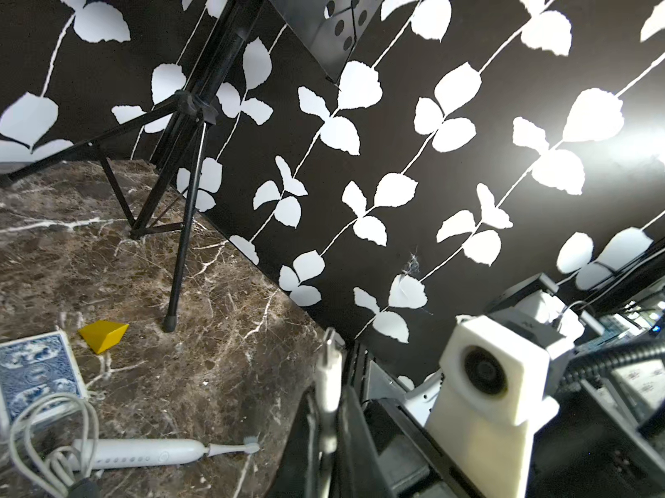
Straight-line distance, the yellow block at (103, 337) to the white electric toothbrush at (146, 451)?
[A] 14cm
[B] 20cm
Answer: A
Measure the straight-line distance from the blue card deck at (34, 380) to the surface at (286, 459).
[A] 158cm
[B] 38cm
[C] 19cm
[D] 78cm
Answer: B
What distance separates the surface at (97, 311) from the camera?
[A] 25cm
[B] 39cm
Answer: B
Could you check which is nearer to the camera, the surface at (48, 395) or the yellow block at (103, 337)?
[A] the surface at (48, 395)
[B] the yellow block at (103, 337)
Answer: A
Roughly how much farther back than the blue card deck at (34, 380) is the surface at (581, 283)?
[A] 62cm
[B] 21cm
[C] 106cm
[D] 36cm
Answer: D
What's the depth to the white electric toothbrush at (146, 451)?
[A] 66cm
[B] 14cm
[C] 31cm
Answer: C
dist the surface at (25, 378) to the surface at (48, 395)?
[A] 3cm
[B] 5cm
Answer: A
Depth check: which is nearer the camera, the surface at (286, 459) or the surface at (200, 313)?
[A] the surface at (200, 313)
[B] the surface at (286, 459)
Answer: B
